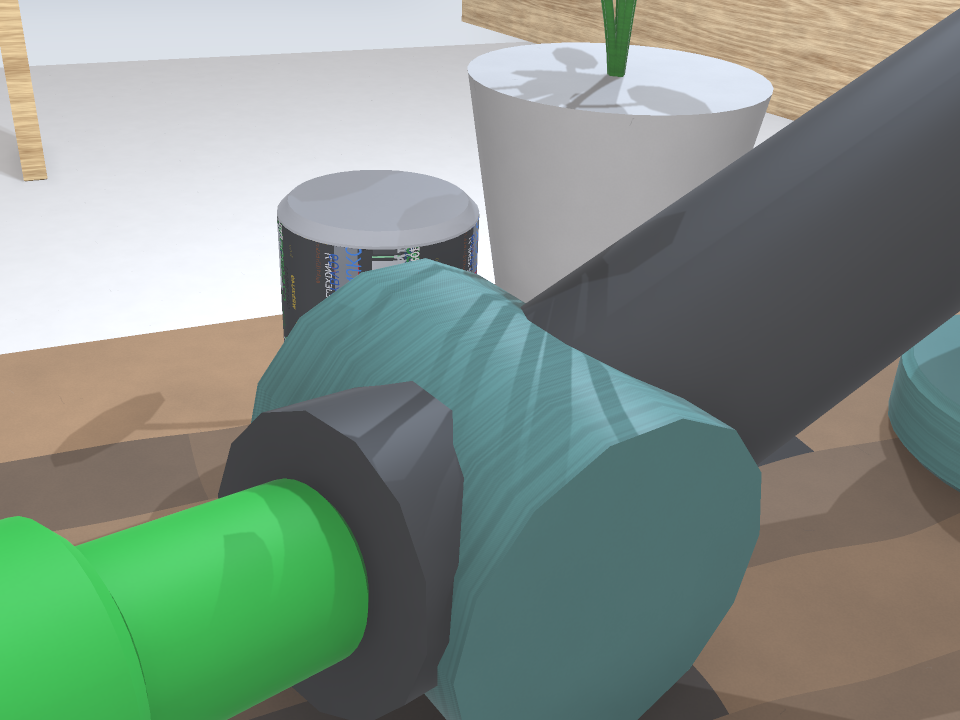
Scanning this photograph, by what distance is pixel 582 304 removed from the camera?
299 mm

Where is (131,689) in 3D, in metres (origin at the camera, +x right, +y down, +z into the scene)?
(-0.064, 0.061, 0.191)

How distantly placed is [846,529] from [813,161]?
0.512ft

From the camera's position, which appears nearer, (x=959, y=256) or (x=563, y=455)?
(x=563, y=455)

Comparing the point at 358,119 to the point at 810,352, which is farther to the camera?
the point at 358,119

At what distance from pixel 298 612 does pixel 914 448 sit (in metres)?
0.30

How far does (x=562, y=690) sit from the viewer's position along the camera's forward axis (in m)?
0.27

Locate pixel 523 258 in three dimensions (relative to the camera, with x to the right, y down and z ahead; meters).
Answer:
(0.021, -0.048, 0.488)

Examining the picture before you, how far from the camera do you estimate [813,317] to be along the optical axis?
294 mm

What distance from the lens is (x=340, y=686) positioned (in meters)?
0.27

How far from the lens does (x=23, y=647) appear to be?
18.1 centimetres

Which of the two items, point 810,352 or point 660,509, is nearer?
point 660,509

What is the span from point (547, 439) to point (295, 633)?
0.07 meters

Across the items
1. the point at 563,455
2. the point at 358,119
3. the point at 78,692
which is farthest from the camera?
the point at 358,119

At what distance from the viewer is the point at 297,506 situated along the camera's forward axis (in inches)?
9.64

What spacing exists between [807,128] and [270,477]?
19.6 cm

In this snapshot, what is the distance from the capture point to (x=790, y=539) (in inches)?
15.30

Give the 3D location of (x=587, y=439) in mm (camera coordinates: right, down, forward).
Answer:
(26, 19, 246)

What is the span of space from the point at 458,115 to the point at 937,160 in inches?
140.18

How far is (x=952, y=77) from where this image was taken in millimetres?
317

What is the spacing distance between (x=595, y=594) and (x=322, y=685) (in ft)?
0.25

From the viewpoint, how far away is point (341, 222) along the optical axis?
0.36m

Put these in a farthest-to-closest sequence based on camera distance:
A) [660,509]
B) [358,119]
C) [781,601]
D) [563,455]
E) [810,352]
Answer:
1. [358,119]
2. [781,601]
3. [810,352]
4. [660,509]
5. [563,455]
